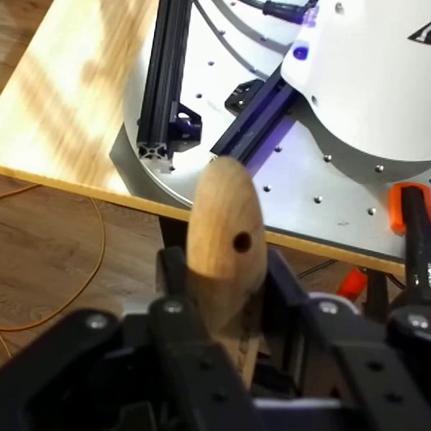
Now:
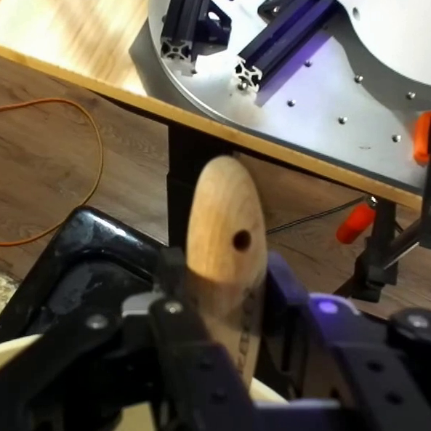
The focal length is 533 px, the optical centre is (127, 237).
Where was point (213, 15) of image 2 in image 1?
[183, 115]
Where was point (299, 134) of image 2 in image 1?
[279, 217]
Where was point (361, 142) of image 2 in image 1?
[339, 219]
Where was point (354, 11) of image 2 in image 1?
[312, 99]
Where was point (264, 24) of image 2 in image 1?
[232, 116]
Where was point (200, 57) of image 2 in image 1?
[176, 154]
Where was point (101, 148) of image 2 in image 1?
[102, 223]
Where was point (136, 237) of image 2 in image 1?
hidden
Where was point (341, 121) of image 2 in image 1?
[317, 201]
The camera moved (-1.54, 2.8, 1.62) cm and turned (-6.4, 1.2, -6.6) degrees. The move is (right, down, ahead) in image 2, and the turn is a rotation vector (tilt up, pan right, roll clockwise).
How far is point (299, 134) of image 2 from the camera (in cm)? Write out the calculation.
In image 1: (279, 217)
Lens distortion: small
Without the rotation = (279, 217) rotated by (6.4, -1.2, 6.6) degrees = (273, 174)
Parallax in y = 174 − 134 = 40 px
Pixels from centre = 174 − 237 = -63 px
Depth = (focal length × move down − pixels from centre × move ahead) / parallax = (533 × 2.8 − (-63) × 1.62) / 40 = (1492.4 − (-102.06)) / 40 = 1594.46 / 40 = 39.9 cm
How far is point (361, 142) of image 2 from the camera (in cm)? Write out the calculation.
In image 1: (339, 219)
Lens distortion: small
Without the rotation = (339, 219) rotated by (6.4, -1.2, 6.6) degrees = (332, 183)
Parallax in y = 183 − 142 = 41 px
Pixels from centre = 183 − 237 = -54 px
Depth = (focal length × move down − pixels from centre × move ahead) / parallax = (533 × 2.8 − (-54) × 1.62) / 41 = (1492.4 − (-87.48)) / 41 = 1579.88 / 41 = 38.5 cm
